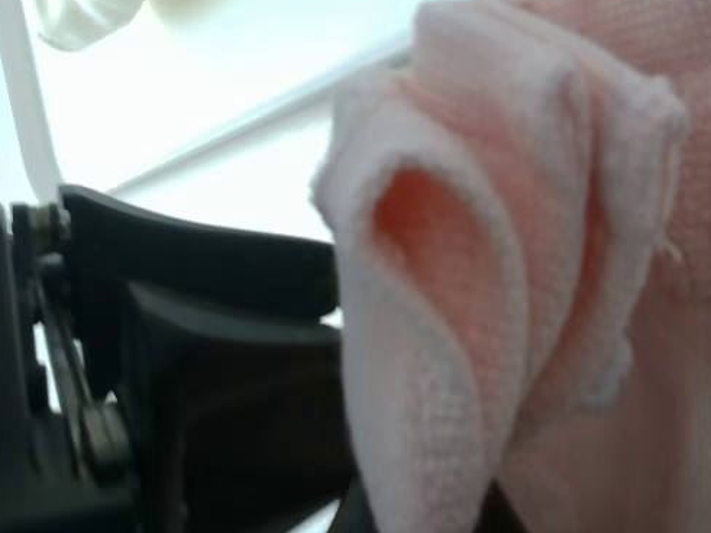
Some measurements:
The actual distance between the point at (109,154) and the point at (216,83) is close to 9.8 centimeters.
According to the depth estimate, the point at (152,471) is 13.1 centimeters from the camera.
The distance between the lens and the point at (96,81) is 34.6 centimeters.
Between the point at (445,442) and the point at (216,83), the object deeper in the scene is the point at (216,83).
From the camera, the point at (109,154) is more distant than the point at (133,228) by 17.4 centimeters.
